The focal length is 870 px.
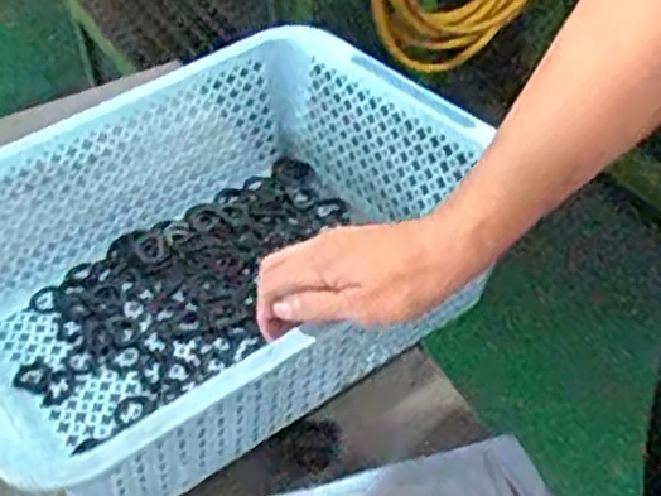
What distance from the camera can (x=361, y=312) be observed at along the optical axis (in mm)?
469

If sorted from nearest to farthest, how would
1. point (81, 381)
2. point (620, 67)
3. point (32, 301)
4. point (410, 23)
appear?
point (620, 67) → point (81, 381) → point (32, 301) → point (410, 23)

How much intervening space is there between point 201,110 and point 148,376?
234 millimetres

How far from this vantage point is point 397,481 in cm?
51.7

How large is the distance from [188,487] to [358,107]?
331 millimetres

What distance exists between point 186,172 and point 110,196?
0.07m

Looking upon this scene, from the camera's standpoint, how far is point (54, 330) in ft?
2.12

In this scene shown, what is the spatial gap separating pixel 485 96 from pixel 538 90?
1.39m

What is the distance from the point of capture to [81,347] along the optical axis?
2.078 feet

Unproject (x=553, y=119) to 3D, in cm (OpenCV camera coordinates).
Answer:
(10.6, -6.2, 44.0)

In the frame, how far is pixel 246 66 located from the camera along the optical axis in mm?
733

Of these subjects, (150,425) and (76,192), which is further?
(76,192)

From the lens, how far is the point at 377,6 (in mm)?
1584

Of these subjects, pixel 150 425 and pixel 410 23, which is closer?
pixel 150 425

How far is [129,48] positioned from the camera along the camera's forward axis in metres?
1.99

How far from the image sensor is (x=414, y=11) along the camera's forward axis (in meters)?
1.64

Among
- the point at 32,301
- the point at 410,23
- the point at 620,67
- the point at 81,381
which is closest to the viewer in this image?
the point at 620,67

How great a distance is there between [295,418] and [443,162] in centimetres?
21.7

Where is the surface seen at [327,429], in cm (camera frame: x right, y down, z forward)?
(-0.3, 12.1, 58.4)

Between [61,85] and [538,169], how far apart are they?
6.523ft

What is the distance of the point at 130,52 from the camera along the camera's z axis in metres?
2.00

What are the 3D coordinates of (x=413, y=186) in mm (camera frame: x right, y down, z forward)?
(62, -48, 688)

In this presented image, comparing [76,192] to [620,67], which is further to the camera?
[76,192]
